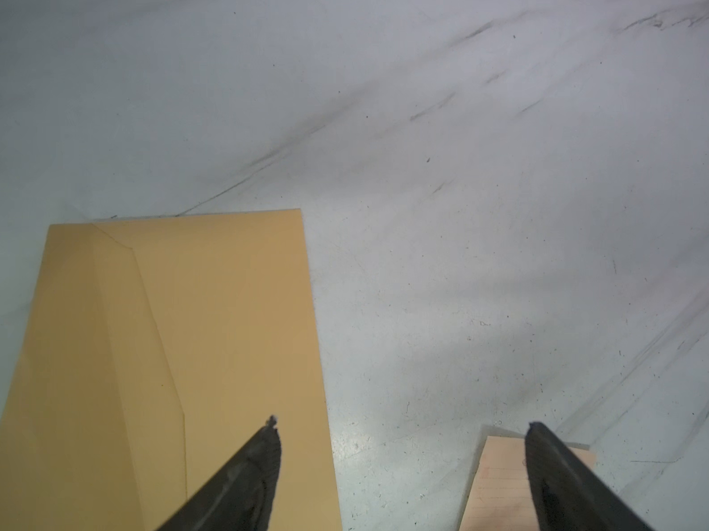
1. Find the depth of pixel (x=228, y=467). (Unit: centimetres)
7.9
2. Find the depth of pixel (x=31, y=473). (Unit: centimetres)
17.5
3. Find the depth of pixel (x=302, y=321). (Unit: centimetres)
20.6
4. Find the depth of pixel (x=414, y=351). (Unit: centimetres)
23.0
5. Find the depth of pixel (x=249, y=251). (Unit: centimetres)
19.5
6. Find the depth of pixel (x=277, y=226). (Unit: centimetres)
19.9
